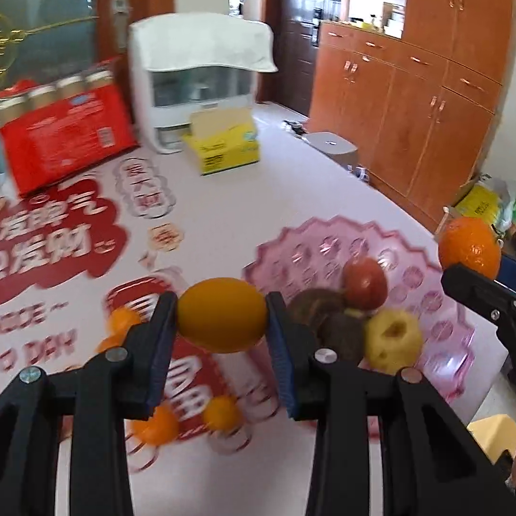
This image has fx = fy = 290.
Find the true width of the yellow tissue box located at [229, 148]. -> 14.7 centimeters.
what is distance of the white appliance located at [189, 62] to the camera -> 47.9 centimeters.
